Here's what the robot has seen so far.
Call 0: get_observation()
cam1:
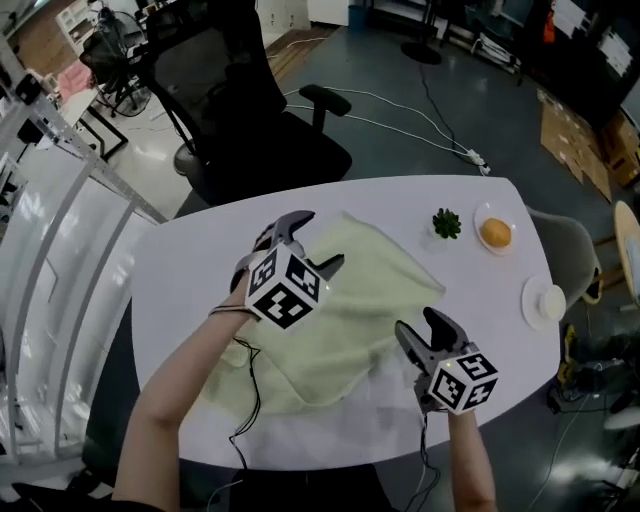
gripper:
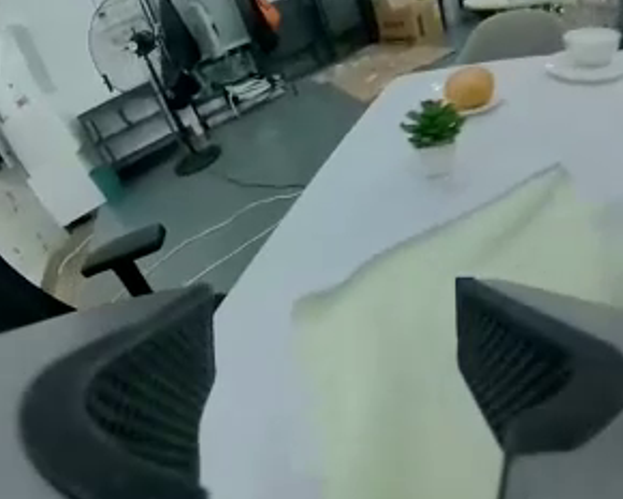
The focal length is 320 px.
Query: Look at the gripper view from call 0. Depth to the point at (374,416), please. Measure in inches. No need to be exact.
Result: 9
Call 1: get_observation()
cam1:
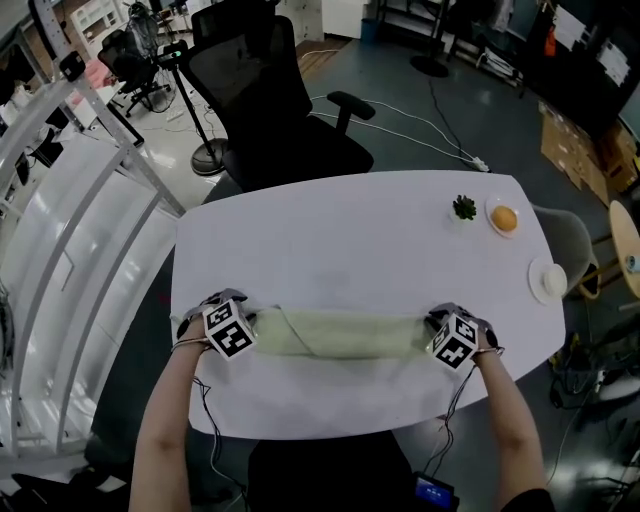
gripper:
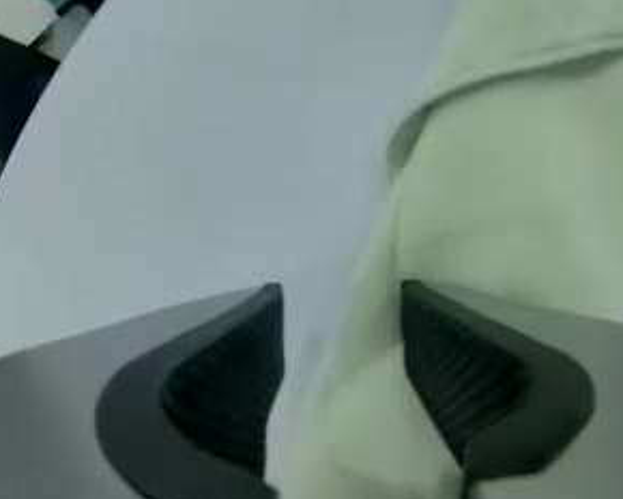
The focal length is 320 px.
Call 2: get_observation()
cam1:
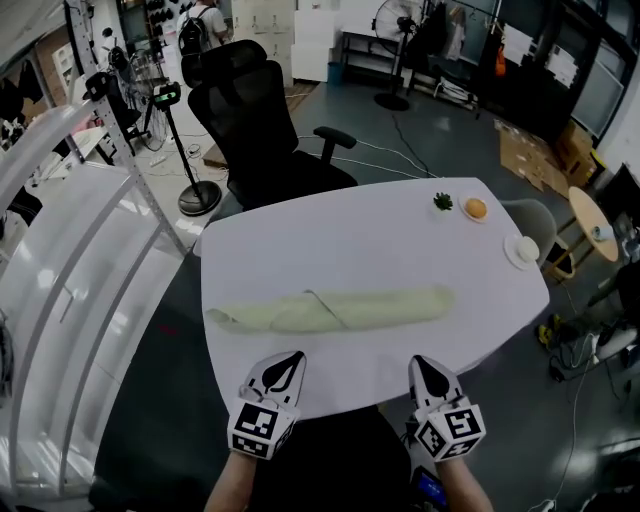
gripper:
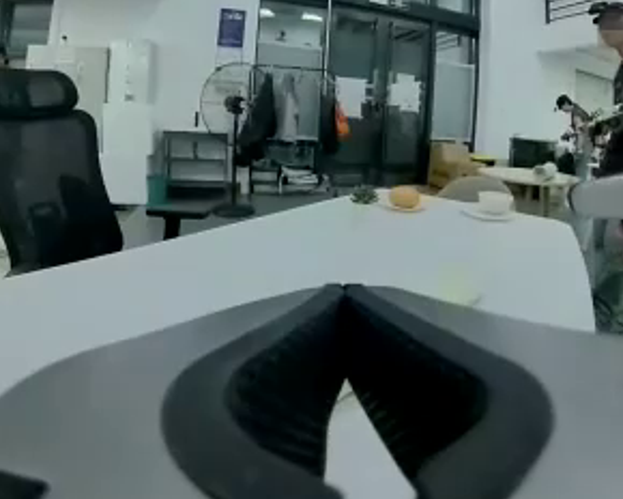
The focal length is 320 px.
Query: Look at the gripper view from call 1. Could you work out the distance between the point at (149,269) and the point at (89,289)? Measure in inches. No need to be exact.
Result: 2
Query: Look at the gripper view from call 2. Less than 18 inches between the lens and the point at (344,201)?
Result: No.
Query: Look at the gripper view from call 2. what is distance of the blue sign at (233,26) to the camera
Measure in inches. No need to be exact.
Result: 114
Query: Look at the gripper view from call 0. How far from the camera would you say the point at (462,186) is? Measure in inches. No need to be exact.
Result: 14
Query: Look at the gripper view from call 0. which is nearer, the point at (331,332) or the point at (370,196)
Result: point at (331,332)
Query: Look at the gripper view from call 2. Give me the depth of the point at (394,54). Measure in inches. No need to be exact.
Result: 145
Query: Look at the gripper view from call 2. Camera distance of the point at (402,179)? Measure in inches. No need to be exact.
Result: 172
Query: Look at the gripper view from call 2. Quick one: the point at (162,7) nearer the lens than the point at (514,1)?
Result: Yes.
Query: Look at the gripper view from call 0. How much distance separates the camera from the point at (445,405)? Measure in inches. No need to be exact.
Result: 9
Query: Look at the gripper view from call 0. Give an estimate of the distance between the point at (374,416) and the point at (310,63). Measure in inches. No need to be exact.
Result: 147
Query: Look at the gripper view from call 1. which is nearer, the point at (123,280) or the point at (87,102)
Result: point at (123,280)
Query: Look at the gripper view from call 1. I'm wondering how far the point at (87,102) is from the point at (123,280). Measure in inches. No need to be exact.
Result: 6
